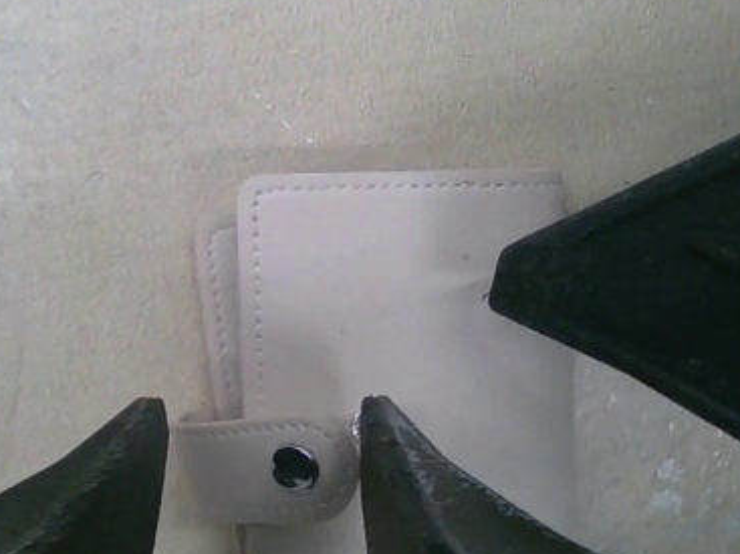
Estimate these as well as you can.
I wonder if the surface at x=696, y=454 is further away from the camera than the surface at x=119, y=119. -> yep
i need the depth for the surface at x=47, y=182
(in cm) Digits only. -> 16.3
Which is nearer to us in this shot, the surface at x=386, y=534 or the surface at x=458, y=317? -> surface at x=386, y=534
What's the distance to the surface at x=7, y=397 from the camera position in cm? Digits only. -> 16.6
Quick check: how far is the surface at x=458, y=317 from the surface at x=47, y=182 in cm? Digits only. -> 9.2
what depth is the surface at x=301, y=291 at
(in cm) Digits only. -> 16.0
